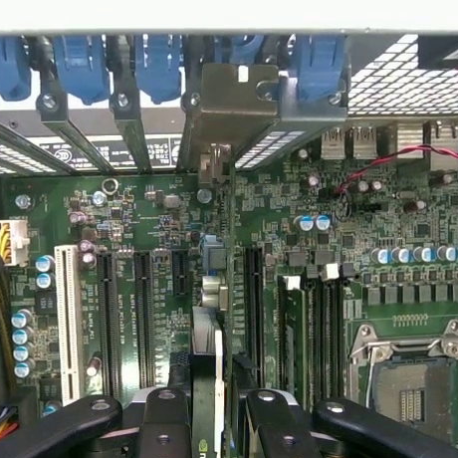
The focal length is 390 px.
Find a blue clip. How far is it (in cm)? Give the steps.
Pixel: (83, 65)
Edges: (57, 74), (104, 64)
Apparent size = √((104 - 57)² + (74 - 64)²) = 48 px
Physical size ≈ 1.2 cm
Distance from the camera = focal length × physical size / apparent size = 390 × 1.2 / 48 = 9.8 cm
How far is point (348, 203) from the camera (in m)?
0.225
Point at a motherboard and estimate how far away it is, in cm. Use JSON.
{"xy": [371, 209], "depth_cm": 22.3}
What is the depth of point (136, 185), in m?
0.219
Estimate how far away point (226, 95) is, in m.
0.111
